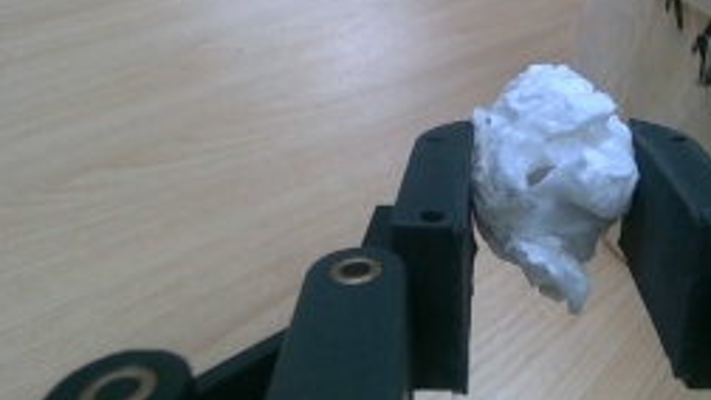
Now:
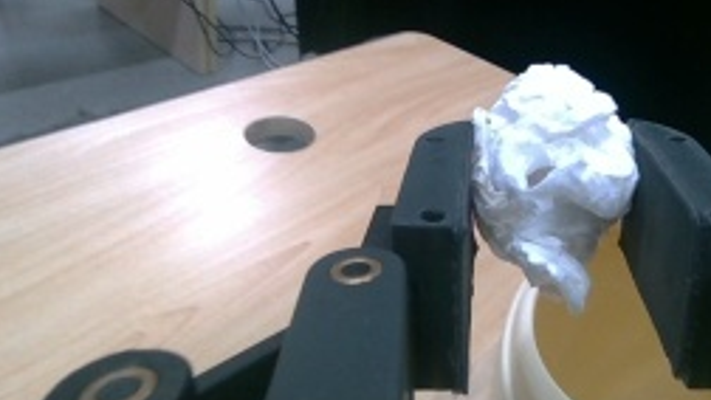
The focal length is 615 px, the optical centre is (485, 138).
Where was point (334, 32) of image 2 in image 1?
out of view
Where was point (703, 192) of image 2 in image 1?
on the gripper
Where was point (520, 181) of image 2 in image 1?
moved
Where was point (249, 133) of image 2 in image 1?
out of view
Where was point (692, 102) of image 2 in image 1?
out of view
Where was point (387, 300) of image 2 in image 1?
on the gripper
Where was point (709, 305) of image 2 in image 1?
on the gripper
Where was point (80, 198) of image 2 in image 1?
out of view
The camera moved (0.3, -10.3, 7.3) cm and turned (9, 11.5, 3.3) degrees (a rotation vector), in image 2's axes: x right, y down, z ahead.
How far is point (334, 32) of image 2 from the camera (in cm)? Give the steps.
Match in image 1: out of view, so can't triangulate
Estimated depth: about 156.6 cm
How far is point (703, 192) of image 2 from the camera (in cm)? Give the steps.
Match in image 1: it moves with the camera, so can't triangulate
Estimated depth: about 8.0 cm
